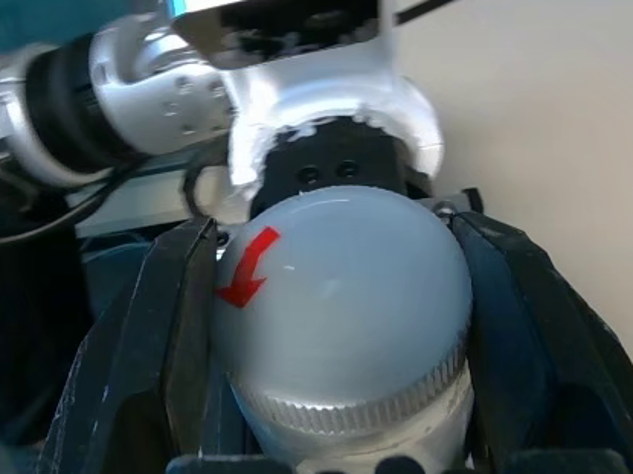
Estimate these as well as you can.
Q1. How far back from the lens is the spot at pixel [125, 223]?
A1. About 1.509 m

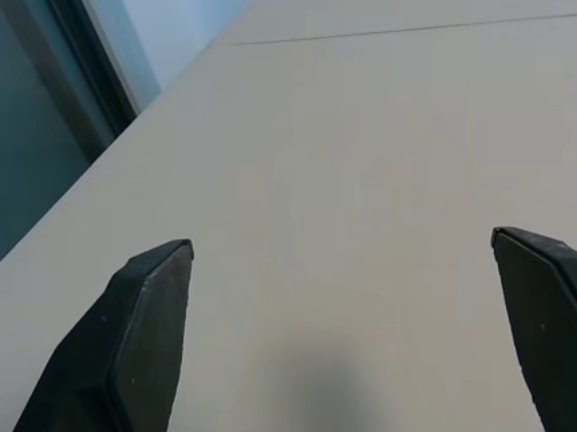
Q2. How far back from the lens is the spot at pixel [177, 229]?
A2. About 0.318 m

